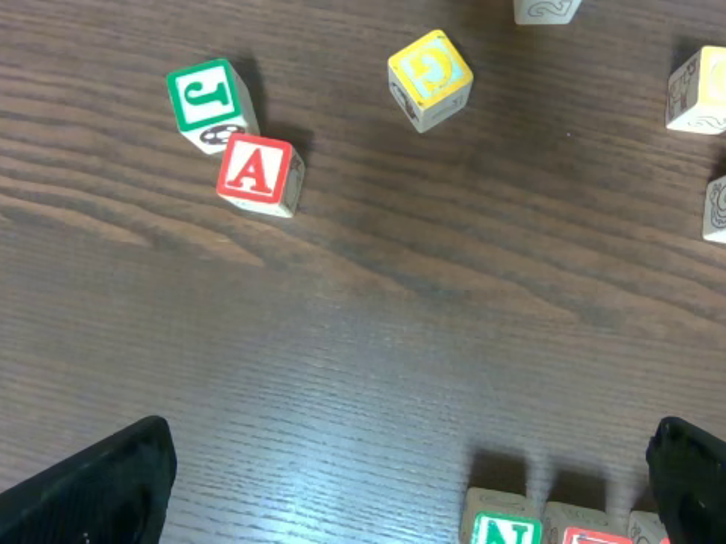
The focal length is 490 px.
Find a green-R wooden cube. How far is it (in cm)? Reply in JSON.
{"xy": [207, 88], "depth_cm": 22.6}
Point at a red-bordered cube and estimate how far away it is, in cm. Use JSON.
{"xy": [260, 176], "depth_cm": 22.2}
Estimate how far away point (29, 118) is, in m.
0.257
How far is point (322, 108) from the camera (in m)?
0.257
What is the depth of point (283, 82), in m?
0.258
